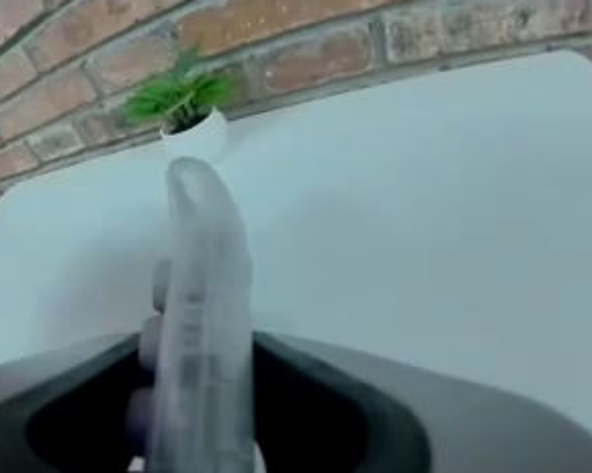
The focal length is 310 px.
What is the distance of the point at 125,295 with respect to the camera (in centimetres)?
19.0

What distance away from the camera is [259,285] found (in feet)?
0.583

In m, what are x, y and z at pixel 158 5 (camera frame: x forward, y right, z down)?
(0.210, -0.113, -0.208)

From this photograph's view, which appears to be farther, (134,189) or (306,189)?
(134,189)

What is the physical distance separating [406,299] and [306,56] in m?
0.222

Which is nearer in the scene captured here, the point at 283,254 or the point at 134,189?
the point at 283,254

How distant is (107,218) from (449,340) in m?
0.272

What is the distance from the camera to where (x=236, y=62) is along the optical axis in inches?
10.24

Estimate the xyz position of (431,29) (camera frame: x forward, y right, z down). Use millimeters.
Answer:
(240, 130, -173)

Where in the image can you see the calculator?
(201,254)

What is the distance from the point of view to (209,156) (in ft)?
0.828

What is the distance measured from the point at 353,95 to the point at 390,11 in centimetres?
8.2

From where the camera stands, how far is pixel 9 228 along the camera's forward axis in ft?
0.939

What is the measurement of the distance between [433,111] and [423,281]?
0.492 ft

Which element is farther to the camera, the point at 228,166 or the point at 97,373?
the point at 228,166

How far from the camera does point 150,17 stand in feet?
0.713

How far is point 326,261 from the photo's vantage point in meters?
0.179

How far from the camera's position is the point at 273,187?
0.742 ft
